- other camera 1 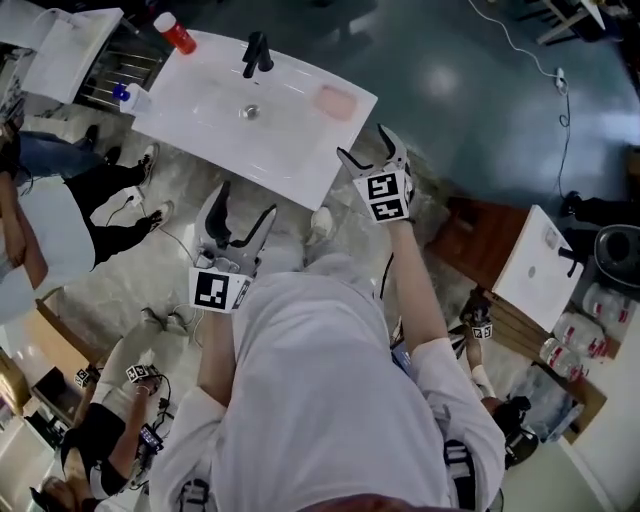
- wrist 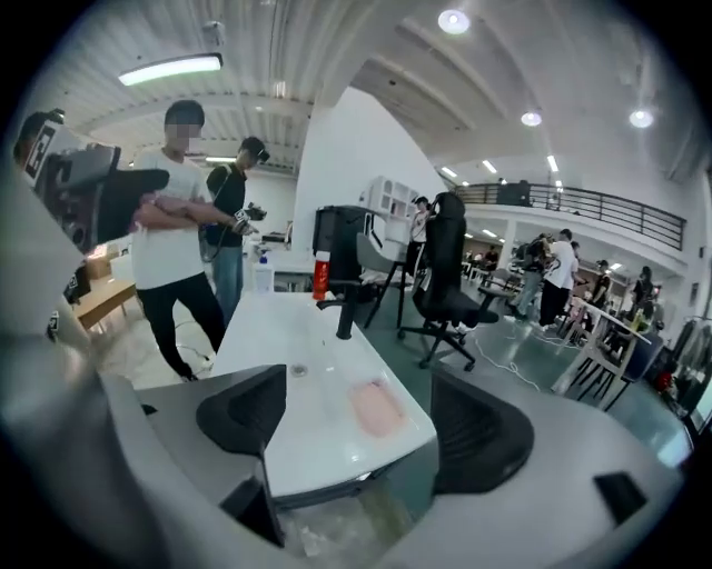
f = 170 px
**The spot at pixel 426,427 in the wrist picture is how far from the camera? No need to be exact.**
It's roughly 247 millimeters from the lens.

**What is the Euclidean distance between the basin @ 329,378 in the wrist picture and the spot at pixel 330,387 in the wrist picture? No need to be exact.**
~25 millimeters

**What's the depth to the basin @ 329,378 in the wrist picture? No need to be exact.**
The camera is 344 millimeters from the basin @ 329,378 in the wrist picture.

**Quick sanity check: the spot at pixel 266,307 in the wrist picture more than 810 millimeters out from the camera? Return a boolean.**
false

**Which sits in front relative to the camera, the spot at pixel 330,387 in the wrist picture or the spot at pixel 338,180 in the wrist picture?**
the spot at pixel 330,387 in the wrist picture

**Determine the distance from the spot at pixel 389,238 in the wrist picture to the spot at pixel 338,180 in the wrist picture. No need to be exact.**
I get 1489 millimeters.

